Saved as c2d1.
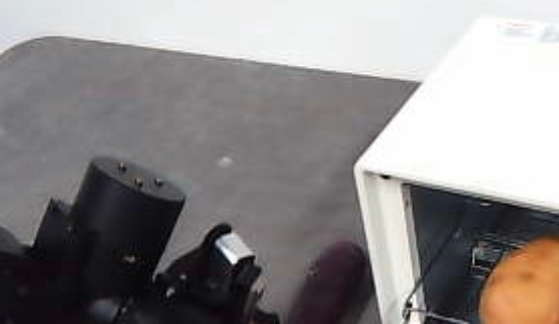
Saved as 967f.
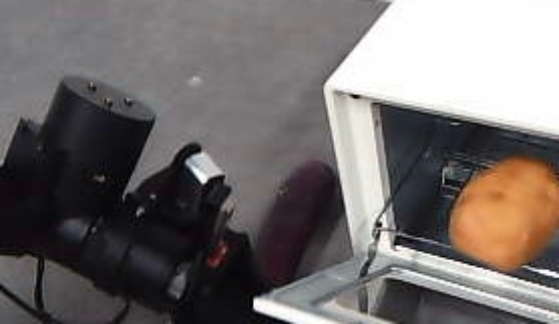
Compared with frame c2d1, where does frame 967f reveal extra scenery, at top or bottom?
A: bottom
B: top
A
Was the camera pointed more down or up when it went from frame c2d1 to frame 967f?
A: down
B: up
A
